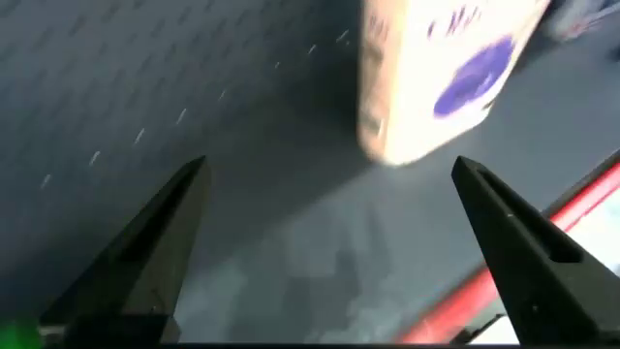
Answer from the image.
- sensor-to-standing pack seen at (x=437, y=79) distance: 0.242 m
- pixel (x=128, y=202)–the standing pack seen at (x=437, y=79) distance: 0.336 m
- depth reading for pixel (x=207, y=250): 0.313 m
